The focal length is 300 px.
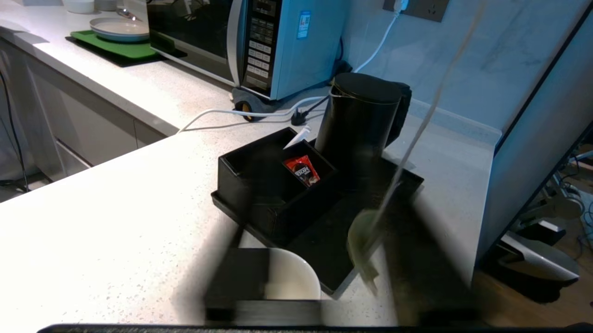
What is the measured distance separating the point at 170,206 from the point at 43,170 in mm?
1265

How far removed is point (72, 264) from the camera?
0.360 metres

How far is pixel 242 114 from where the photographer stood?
2.216 feet

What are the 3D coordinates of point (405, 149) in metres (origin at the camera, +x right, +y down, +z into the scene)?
(0.254, -0.048, 0.692)

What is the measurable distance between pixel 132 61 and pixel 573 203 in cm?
180.8

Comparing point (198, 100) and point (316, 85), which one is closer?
point (198, 100)

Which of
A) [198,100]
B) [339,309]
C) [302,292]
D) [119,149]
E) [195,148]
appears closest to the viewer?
[302,292]

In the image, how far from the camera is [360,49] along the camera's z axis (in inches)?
33.60

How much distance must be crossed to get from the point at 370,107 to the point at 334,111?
5.8cm

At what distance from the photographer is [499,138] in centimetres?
81.3

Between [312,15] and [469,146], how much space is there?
0.505 m

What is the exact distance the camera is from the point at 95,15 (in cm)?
111.0

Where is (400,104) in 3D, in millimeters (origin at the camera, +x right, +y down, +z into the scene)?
(184, -117, 522)

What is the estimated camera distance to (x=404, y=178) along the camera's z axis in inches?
23.16

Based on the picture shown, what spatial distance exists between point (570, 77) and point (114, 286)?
3.287 ft

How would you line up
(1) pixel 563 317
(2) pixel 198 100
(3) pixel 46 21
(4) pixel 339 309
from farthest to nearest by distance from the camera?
1. (1) pixel 563 317
2. (3) pixel 46 21
3. (2) pixel 198 100
4. (4) pixel 339 309

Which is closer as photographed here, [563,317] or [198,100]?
[198,100]

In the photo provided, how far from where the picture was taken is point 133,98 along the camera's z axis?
69.3cm

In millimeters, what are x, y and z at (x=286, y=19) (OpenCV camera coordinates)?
(-21, -318, 621)

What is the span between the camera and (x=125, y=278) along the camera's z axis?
0.361 m

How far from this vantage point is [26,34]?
87.8 centimetres

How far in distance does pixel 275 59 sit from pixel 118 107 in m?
0.427

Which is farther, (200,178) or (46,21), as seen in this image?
(46,21)
